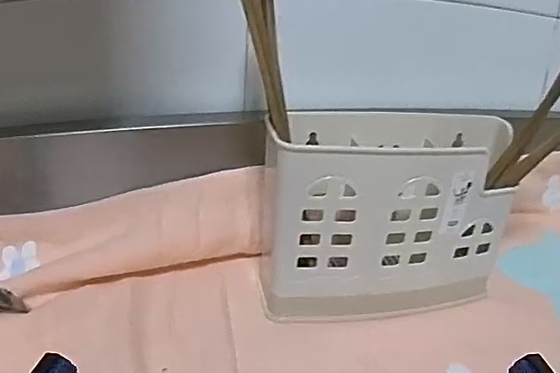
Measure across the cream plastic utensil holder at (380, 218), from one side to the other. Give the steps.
Actual size ≈ 15.4 cm
Edge pixels: (387, 113), (387, 313)
Size in pixels = 313 - 113 = 200 px
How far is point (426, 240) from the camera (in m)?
0.379
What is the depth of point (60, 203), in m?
0.417
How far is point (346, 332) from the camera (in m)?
0.385
